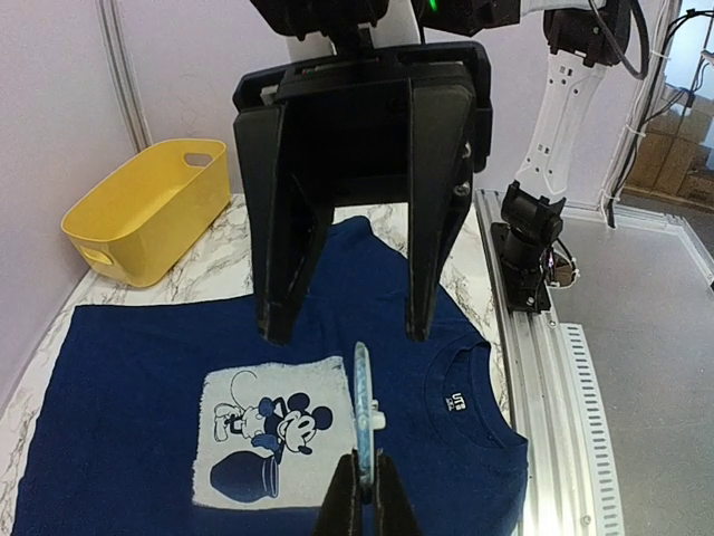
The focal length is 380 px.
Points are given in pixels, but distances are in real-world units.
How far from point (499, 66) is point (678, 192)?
8.880 ft

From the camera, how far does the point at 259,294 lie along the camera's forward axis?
0.362 feet

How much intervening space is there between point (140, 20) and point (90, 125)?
0.228 m

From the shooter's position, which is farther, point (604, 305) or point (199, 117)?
point (199, 117)

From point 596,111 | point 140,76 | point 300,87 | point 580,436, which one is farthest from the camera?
point 140,76

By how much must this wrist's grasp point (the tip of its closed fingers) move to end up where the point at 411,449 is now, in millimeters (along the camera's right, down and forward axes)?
(49, 130, 274)

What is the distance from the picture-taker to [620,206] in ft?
2.346

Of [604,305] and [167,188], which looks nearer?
[604,305]

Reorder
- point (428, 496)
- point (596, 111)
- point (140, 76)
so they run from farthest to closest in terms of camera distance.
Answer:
point (140, 76) > point (596, 111) > point (428, 496)

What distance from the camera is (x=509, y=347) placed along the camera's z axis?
0.466 metres

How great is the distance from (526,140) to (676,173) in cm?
247.4

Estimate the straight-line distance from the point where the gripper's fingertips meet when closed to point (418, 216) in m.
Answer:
0.072

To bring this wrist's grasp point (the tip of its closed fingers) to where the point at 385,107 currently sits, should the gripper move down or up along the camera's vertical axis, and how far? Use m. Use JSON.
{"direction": "up", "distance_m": 0.112}

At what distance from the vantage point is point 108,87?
0.575 metres

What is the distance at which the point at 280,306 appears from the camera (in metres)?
0.117

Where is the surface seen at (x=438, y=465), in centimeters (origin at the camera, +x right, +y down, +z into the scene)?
(7.8, 19.7, 35.4)

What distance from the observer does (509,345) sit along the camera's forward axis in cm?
46.8

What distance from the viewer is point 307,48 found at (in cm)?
14.1

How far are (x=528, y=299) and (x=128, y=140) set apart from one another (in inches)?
32.87

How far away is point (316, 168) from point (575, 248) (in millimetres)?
604

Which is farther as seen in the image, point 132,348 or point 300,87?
point 132,348

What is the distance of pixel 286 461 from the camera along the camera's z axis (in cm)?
35.9

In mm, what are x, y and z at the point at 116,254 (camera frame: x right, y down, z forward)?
(-365, -32, 474)

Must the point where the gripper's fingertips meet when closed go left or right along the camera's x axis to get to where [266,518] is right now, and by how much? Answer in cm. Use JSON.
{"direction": "left", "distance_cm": 9.9}

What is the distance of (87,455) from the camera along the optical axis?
33.8 cm

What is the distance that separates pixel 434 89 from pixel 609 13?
1.121ft

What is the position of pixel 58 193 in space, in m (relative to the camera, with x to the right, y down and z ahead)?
(-0.534, -0.143, 0.499)
